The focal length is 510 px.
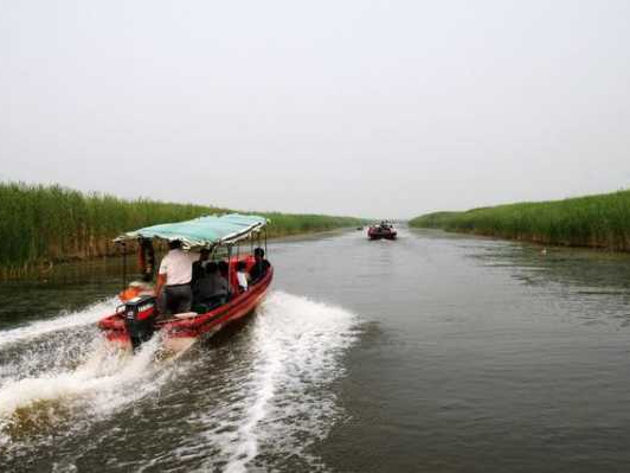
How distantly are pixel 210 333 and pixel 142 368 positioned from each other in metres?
2.54

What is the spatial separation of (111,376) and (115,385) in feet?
1.60

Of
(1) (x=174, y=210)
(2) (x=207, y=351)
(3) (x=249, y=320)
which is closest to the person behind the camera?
(2) (x=207, y=351)

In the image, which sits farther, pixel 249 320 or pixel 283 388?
pixel 249 320

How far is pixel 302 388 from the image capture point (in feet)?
22.8

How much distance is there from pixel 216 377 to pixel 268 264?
28.6ft

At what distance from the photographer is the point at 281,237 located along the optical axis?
49462 mm

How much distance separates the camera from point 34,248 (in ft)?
61.2

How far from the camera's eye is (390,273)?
20136 millimetres

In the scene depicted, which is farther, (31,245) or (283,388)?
(31,245)

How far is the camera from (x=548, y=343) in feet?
29.2

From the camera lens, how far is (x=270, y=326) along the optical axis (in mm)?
11187

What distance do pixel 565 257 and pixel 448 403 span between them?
64.9ft

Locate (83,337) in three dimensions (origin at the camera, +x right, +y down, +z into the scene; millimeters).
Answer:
(-4373, 1903, 9656)

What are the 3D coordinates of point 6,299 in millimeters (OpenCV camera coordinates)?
(-8102, 1650, 13440)

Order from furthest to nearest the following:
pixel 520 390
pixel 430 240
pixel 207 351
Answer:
1. pixel 430 240
2. pixel 207 351
3. pixel 520 390

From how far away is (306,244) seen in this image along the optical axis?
3894 centimetres

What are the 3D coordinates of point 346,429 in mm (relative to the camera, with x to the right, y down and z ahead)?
(339, 2085, 5497)

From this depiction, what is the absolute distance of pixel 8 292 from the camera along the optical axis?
1453cm

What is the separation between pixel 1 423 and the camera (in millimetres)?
5618

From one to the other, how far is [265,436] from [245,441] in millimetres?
224

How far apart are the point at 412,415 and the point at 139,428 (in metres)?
3.06

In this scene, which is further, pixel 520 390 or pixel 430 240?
pixel 430 240
